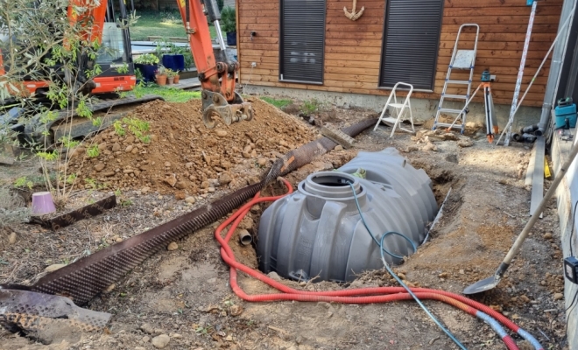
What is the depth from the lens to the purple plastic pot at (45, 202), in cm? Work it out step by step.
Edges: (31, 208), (55, 208)
True size across the view ≈ 23.1 cm
Apparent size = 55 − 31 = 24 px
Focal length ≈ 400 px
Depth = focal length × true size / apparent size = 400 × 23.1 / 24 = 385.0 cm
